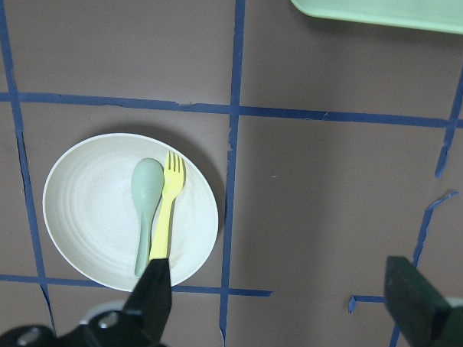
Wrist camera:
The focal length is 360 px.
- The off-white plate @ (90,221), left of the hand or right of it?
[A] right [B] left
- B
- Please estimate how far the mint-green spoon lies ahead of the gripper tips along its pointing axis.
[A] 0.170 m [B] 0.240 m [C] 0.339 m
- B
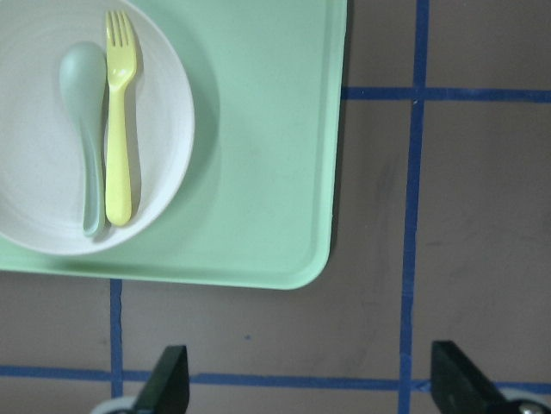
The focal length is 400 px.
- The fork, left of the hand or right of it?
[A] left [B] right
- A
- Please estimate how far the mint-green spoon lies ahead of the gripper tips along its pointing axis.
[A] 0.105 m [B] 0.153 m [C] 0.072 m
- B
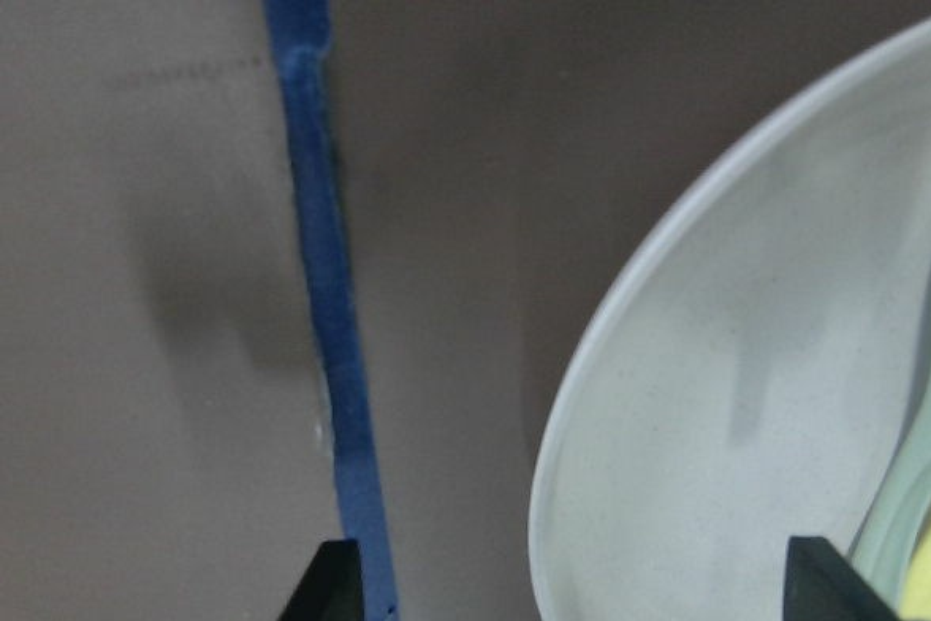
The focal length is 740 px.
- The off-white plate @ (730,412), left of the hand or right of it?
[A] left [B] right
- B
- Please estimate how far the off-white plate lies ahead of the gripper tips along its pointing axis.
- 0.023 m
